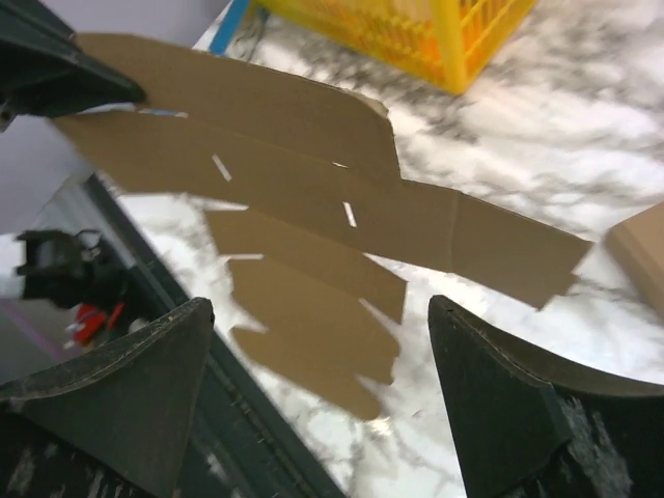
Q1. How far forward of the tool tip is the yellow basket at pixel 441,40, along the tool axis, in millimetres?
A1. 329

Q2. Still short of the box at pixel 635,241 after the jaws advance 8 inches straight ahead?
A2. No.

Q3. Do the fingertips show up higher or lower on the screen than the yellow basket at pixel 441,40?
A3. Lower.

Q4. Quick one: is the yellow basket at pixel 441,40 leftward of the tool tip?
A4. No.

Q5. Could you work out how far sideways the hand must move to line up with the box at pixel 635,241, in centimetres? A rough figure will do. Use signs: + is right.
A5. 25

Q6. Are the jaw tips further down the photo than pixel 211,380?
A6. No.

